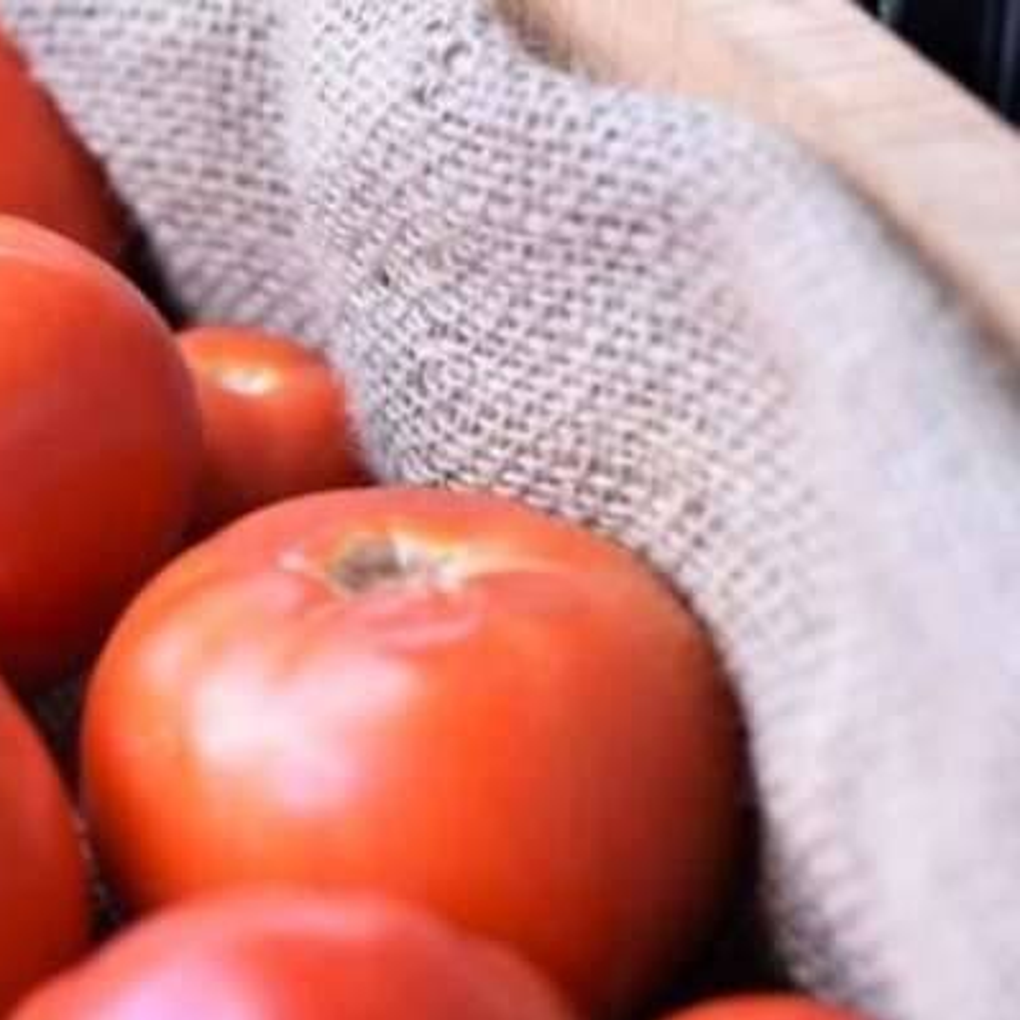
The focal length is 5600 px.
Say the depth of the tomato @ column 425, row 729.
[a] 67.6 cm
[b] 33.7 cm
[a]
Say the depth of pixel column 952, row 586.
[a] 64.7 cm
[b] 97.9 cm
[a]
Say the depth of pixel column 315, row 576.
[a] 70.3 cm
[b] 121.6 cm
[a]
Say the depth of pixel column 415, row 374.
[a] 76.9 cm
[b] 124.4 cm
[a]
Say the depth of pixel column 279, row 249.
[a] 55.1 cm
[b] 82.3 cm
[b]
How far is pixel column 415, row 374 located from the tomato @ column 425, row 729?
[a] 19.4 cm
[b] 64.5 cm
[c] 10.7 cm
[d] 35.4 cm
[c]
Now find how far pixel column 279, row 249 is from pixel column 952, row 586.
[a] 19.5 cm
[b] 41.4 cm
[a]
